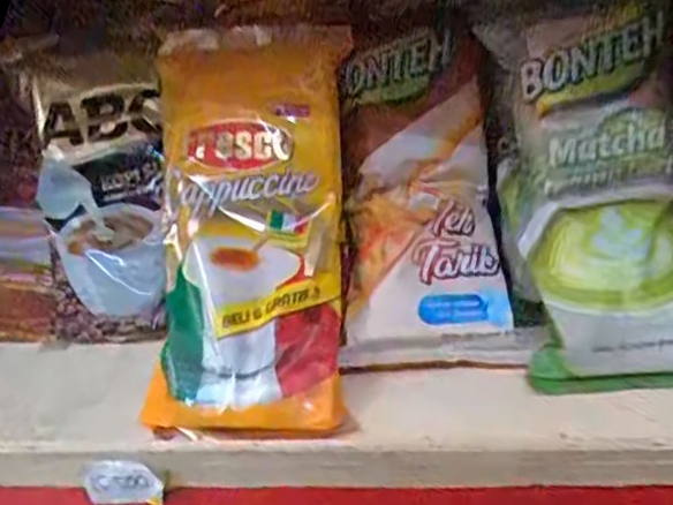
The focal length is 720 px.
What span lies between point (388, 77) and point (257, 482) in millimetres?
277

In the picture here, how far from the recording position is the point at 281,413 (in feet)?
1.376

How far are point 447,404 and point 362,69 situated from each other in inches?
8.96

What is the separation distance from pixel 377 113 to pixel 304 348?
171mm

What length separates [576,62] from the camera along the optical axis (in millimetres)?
445

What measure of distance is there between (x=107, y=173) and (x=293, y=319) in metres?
0.183

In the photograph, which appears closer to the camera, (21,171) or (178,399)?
(178,399)

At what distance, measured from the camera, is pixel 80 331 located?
1.670 feet

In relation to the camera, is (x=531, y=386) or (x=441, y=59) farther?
(x=441, y=59)

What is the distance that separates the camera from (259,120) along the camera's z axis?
1.526 ft

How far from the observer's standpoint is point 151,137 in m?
0.511

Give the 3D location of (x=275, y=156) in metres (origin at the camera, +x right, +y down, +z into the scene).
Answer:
(-0.039, -0.061, 0.461)

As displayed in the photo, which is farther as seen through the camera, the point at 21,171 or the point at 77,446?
the point at 21,171

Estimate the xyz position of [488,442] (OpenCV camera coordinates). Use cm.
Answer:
(8.5, 10.7, 40.6)

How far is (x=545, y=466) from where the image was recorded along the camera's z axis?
1.301 ft

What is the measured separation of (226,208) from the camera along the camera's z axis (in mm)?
460

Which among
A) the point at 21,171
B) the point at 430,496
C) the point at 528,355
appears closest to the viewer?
the point at 430,496

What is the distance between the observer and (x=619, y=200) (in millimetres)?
461

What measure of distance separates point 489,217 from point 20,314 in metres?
0.355

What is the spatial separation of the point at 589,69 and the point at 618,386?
0.194 m

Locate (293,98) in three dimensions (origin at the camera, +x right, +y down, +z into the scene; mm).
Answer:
(-28, -99, 464)

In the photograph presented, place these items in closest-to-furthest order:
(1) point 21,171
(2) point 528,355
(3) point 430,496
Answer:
(3) point 430,496
(2) point 528,355
(1) point 21,171

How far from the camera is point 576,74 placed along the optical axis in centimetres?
44.7
